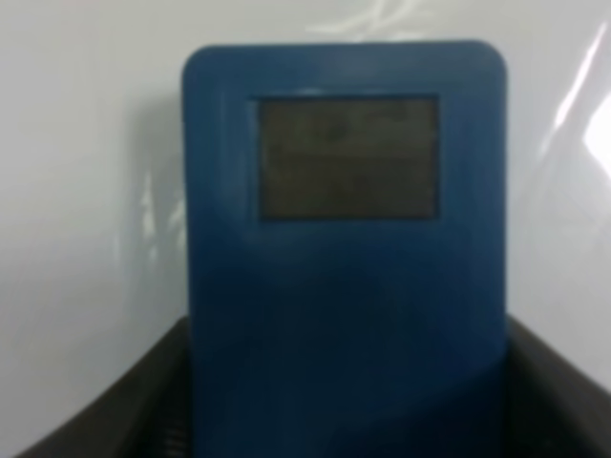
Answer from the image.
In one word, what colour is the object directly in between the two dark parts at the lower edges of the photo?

Blue

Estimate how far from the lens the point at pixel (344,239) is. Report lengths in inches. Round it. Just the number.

4

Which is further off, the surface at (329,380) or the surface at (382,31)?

surface at (382,31)

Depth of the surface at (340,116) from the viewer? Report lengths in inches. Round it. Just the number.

4

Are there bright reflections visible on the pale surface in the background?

Yes, there are bright reflections on it.

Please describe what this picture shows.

A dark blue, rounded rectangular device with a small greyish screen appears in front of a glossy white surface, with dark gripper-like parts at the lower left and lower right.

